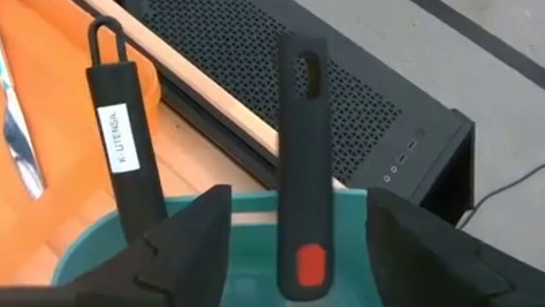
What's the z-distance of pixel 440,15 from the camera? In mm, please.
1444 millimeters
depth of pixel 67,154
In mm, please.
326 millimeters
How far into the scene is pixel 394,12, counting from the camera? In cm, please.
143.3 centimeters
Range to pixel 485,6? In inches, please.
58.0 inches
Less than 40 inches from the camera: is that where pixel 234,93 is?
Yes
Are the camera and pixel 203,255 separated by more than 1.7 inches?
Yes
